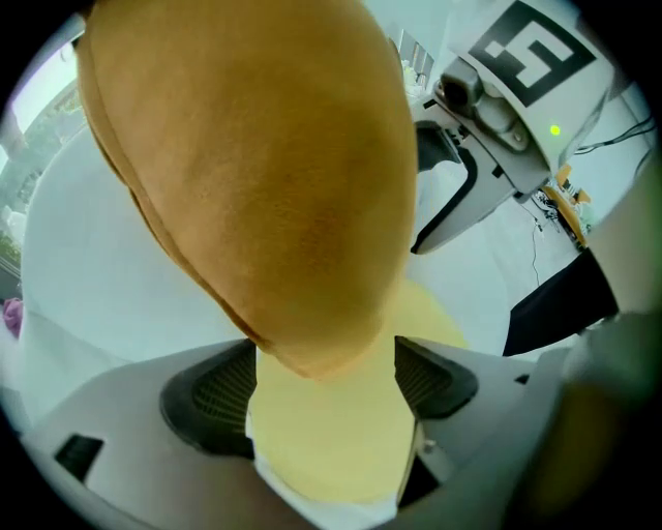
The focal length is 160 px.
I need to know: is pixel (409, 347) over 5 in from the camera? No.
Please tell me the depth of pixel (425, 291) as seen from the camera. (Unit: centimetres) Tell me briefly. Measured from the camera, pixel (425, 291) is 26.0 cm away.
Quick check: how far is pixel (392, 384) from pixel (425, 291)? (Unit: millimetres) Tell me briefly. The estimated distance from pixel (425, 291) to pixel (392, 384) is 169 mm.
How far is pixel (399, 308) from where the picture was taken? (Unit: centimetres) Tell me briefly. Relative to the camera, pixel (399, 308) sits at a depth of 24.7 cm.
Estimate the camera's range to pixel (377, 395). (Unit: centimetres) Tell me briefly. Pixel (377, 395) has a depth from the camera of 18.0 cm.
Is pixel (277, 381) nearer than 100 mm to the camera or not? No.
